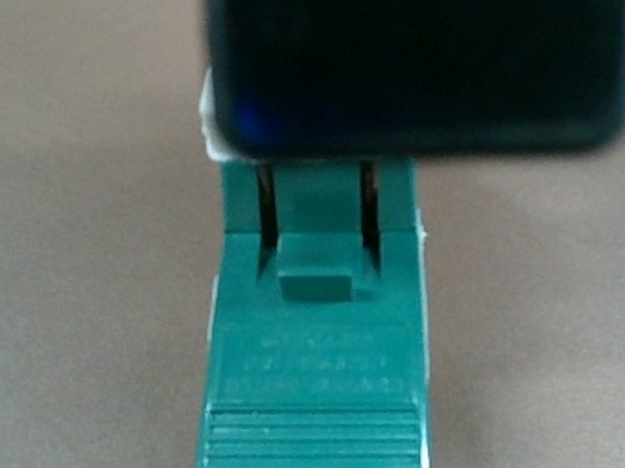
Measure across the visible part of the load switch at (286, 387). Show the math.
Real size ≈ 4.3 cm
Endpoints: (205, 387), (428, 387)
Size in the image = 428 - 205 = 223 px
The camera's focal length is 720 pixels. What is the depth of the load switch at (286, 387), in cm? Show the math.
Depth = focal length · real size / size in the image = 720 · 4.3 / 223 = 13.9 cm
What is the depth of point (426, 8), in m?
0.074
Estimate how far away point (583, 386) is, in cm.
16.9
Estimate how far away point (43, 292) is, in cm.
18.7
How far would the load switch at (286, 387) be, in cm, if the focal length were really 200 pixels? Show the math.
Depth = focal length · real size / size in the image = 200 · 4.3 / 223 = 3.9 cm
